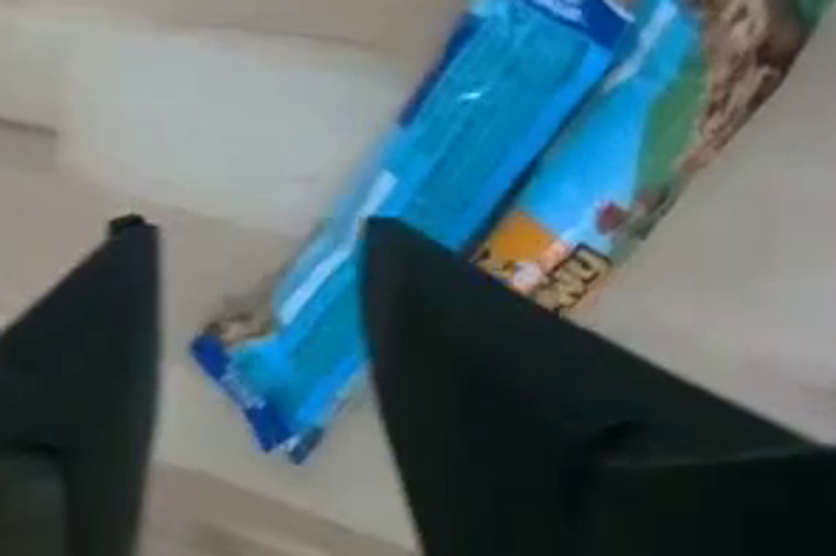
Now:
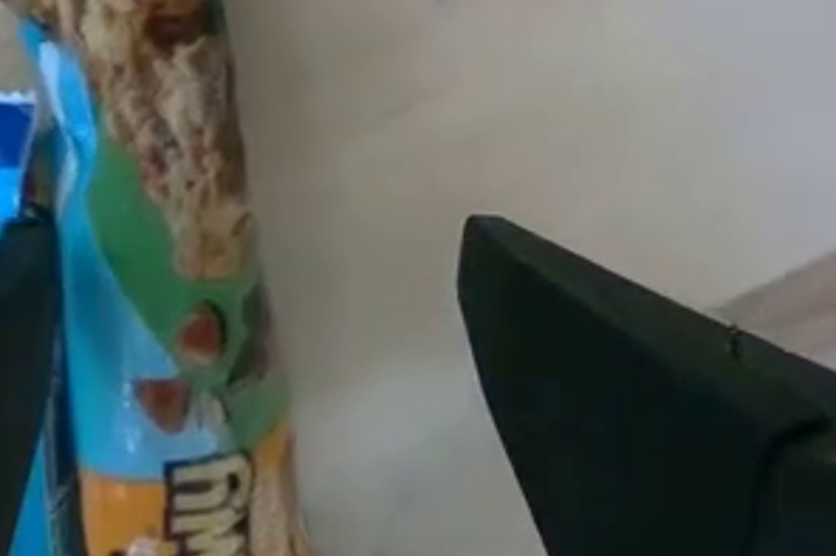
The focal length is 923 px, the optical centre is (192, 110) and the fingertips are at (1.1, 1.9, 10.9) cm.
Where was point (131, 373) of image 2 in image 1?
[610, 197]
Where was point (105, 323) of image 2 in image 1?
[602, 158]
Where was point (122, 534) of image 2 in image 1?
[522, 254]
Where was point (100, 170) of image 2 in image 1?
[670, 93]
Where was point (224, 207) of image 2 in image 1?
[711, 151]
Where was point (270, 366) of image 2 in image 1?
[649, 235]
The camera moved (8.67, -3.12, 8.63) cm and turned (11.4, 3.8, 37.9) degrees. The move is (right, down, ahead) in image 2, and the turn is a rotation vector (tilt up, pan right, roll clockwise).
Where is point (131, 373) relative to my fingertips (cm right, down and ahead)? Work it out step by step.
Same point in image 1: (610, 197)
Lens distortion: small
Corrected for the turn = (610, 197) rotated by (-11.4, -3.8, -37.9) degrees = (569, 114)
Parallax in x = 569 - 131 = 438 px
Pixels from centre = 569 - 192 = 377 px
Depth = (focal length · move right - pixels from centre · move ahead) / parallax = (923 · 8.67 - 377 · 8.63) / 438 = (8002.41 - 3253.51) / 438 = 4748.9 / 438 = 10.8 cm
Right of the camera = (x - centre x) · depth / focal length = (131 - 192) · 10.8 / 923 = -0.7 cm
Down from the camera = (y - centre y) · depth / focal length = (373 - 110) · 10.8 / 923 = 3.1 cm
From the fingertips = (right, down, depth) - fingertips = (-0.7, 3.1, 10.8) - (1.1, 1.9, 10.9) = (-1.8, 1.2, -0.1) cm
Between the fingers? maybe
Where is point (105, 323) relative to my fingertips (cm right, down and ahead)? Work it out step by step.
Same point in image 1: (602, 158)
Lens distortion: small
Corrected for the turn = (602, 158) rotated by (-11.4, -3.8, -37.9) degrees = (538, 89)
Parallax in x = 538 - 105 = 433 px
Pixels from centre = 538 - 192 = 346 px
Depth = (focal length · move right - pixels from centre · move ahead) / parallax = (923 · 8.67 - 346 · 8.63) / 433 = (8002.41 - 2985.98) / 433 = 5016.43 / 433 = 11.6 cm
Right of the camera = (x - centre x) · depth / focal length = (105 - 192) · 11.6 / 923 = -1.1 cm
Down from the camera = (y - centre y) · depth / focal length = (323 - 110) · 11.6 / 923 = 2.7 cm
From the fingertips = (right, down, depth) - fingertips = (-1.1, 2.7, 11.6) - (1.1, 1.9, 10.9) = (-2.2, 0.8, 0.7) cm
Between the fingers? maybe
